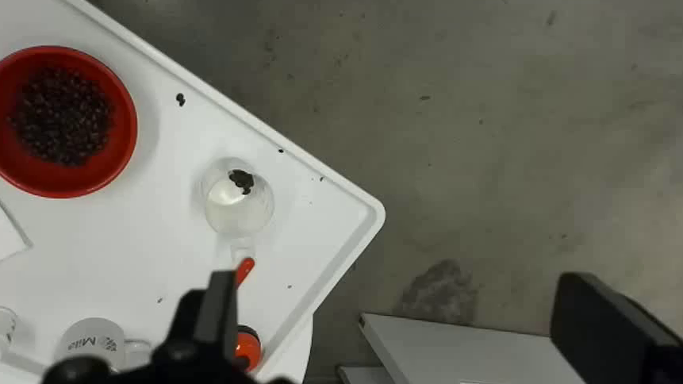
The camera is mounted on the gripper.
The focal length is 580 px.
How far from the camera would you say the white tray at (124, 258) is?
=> 71.0 cm
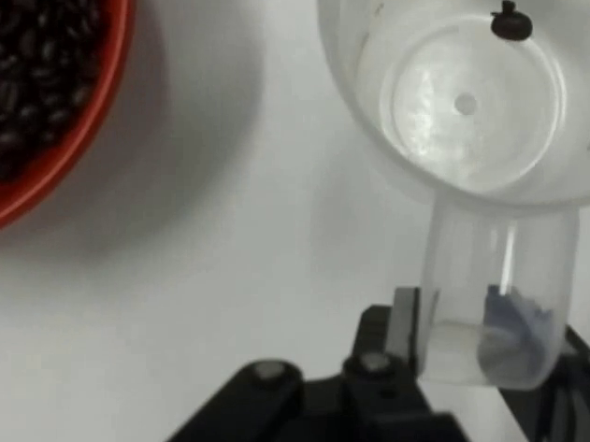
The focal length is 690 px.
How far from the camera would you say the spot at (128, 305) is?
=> 25.6 cm
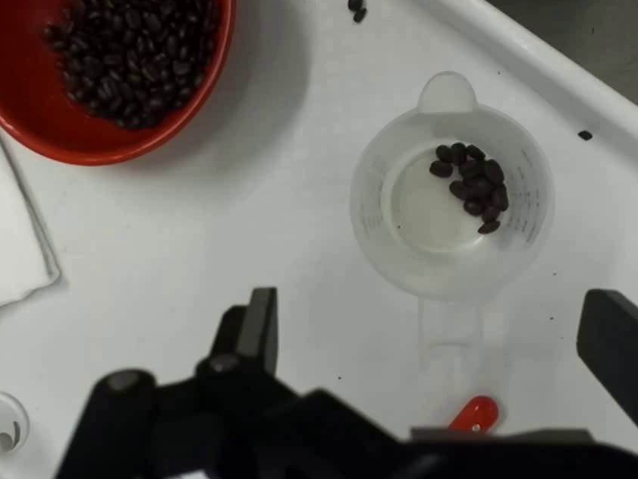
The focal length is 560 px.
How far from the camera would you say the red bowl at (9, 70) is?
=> 32.9 cm
